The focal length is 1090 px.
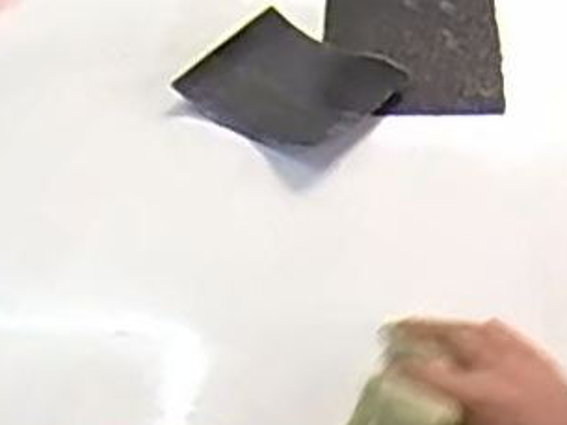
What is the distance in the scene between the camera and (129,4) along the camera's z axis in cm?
93.2

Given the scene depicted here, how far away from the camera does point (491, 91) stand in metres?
0.82

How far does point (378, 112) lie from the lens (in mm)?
797

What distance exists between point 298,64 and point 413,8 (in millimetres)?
112

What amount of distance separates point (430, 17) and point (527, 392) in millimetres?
405

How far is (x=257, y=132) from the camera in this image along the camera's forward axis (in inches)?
31.11

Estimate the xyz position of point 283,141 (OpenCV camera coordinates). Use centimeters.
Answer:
(0.1, -5.0, 77.1)

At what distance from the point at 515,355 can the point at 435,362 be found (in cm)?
4.8

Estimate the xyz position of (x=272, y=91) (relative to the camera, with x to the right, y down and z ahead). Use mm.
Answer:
(-8, -90, 812)

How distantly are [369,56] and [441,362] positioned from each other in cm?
34.4

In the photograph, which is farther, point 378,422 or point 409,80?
point 409,80

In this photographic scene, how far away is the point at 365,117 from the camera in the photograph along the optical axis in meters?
0.79

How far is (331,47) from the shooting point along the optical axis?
862mm

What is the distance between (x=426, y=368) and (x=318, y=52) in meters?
0.36

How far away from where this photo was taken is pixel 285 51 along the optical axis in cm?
85.9

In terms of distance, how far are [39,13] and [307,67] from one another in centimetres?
24.0

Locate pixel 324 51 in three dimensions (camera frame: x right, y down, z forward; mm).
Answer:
(33, -128, 859)

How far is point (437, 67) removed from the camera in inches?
33.22

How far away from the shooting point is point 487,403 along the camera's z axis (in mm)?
548
